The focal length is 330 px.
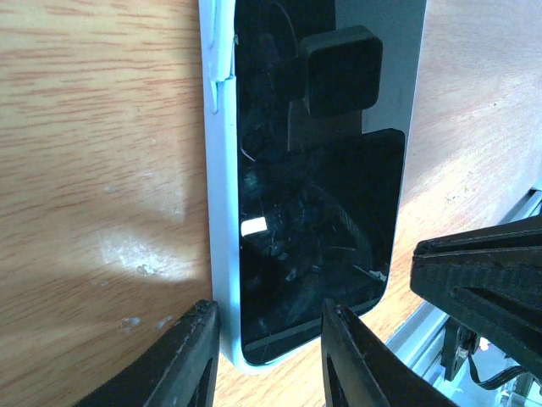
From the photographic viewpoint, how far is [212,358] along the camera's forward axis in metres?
0.093

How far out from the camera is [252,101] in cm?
8.0

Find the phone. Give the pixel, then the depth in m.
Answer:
(322, 212), 0.106 m

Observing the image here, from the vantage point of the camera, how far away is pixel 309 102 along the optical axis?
3.56 inches

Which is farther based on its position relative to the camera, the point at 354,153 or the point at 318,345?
the point at 318,345

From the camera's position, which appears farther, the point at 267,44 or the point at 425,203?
the point at 425,203

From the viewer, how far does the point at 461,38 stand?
0.610 ft

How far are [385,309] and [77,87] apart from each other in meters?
0.190

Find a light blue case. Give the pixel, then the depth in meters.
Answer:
(222, 254), 0.089 meters

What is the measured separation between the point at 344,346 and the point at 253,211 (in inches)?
1.54

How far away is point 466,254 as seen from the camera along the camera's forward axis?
0.117 metres

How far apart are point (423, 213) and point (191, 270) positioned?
160 mm

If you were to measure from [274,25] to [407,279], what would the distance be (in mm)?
182

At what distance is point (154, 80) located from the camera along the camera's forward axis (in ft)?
0.244

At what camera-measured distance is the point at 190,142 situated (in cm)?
8.4

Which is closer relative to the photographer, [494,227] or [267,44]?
[267,44]

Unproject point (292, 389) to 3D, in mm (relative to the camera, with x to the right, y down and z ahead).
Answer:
(11, 82, 143)

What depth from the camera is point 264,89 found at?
81mm

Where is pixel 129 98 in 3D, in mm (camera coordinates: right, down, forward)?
(-30, -22, 72)
